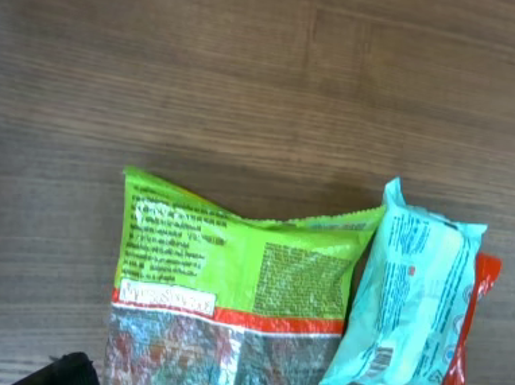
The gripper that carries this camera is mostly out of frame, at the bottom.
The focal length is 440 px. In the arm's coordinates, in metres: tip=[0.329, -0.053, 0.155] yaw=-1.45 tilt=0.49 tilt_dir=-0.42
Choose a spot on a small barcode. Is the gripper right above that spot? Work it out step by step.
Small barcode: at (380, 361)
Going straight down, the gripper lands at: (245, 276)
Offset right in the image ≈ 0.075 m
Offset up in the image ≈ -0.049 m
Image right, in the arm's axes = (cos(yaw), sin(yaw)) = (cos(-1.45), sin(-1.45)) = (0.121, -0.993)
Image up, in the arm's axes = (-sin(yaw), cos(yaw)) = (0.993, 0.121)
Move = offset right · image right + offset up · image up = 0.075 · (0.121, -0.993) + (-0.049) · (0.993, 0.121) = (-0.040, -0.080) m
New position = tip + move = (0.329, -0.053) + (-0.040, -0.080) = (0.289, -0.133) m
Length of the move = √((-0.040)² + (-0.080)²) = 0.089 m
Lined up (within 0.02 m)? 0.089 ≥ 0.02, so no
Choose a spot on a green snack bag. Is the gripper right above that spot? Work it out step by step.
Green snack bag: at (231, 287)
Going straight down, the gripper lands at: (245, 276)
Offset right in the image ≈ -0.008 m
Offset up in the image ≈ -0.006 m
Image right, in the arm's axes = (cos(yaw), sin(yaw)) = (cos(-1.45), sin(-1.45)) = (0.121, -0.993)
Image up, in the arm's axes = (-sin(yaw), cos(yaw)) = (0.993, 0.121)
Move = offset right · image right + offset up · image up = -0.008 · (0.121, -0.993) + (-0.006) · (0.993, 0.121) = (-0.007, 0.007) m
New position = tip + move = (0.329, -0.053) + (-0.007, 0.007) = (0.322, -0.046) m
Length of the move = √((-0.007)² + 0.007²) = 0.010 m
Lined up (within 0.02 m)? 0.010 < 0.02, so yes
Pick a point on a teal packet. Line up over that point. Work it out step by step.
Teal packet: at (399, 342)
Going straight down, the gripper lands at: (245, 276)
Offset right in the image ≈ 0.086 m
Offset up in the image ≈ -0.040 m
Image right, in the arm's axes = (cos(yaw), sin(yaw)) = (cos(-1.45), sin(-1.45)) = (0.121, -0.993)
Image up, in the arm's axes = (-sin(yaw), cos(yaw)) = (0.993, 0.121)
Move = offset right · image right + offset up · image up = 0.086 · (0.121, -0.993) + (-0.040) · (0.993, 0.121) = (-0.029, -0.090) m
New position = tip + move = (0.329, -0.053) + (-0.029, -0.090) = (0.300, -0.143) m
Length of the move = √((-0.029)² + (-0.090)²) = 0.095 m
Already lined up (within 0.02 m)? 0.095 ≥ 0.02, so no
